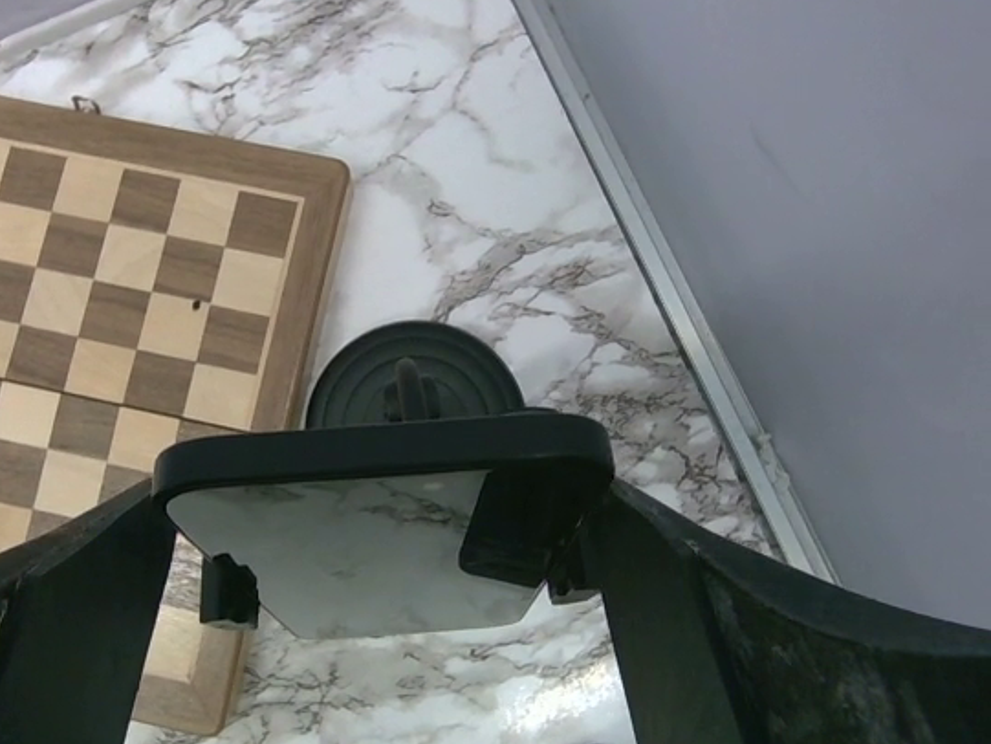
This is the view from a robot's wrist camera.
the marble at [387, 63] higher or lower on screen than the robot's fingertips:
higher
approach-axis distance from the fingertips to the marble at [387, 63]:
31.5 cm
